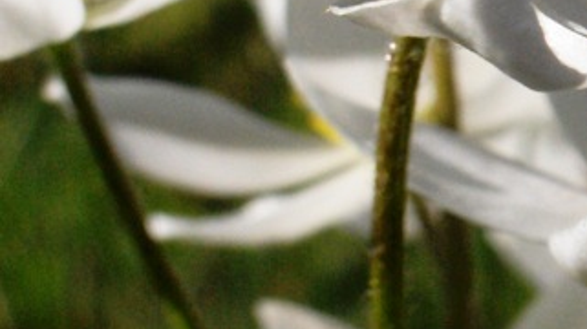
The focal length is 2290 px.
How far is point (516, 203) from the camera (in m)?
0.131
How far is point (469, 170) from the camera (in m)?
0.132
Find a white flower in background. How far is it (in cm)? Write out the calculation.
Position in the image: (311, 152)
Edge pixels: (121, 156), (545, 97)
Size in the image = sqrt((545 - 121)^2 + (156 - 97)^2) = 428 px
True size: about 3.0 cm
Depth = focal length * true size / size in the image = 2290 * 3.0 / 428 = 16.1 cm
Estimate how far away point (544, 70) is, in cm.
10.7
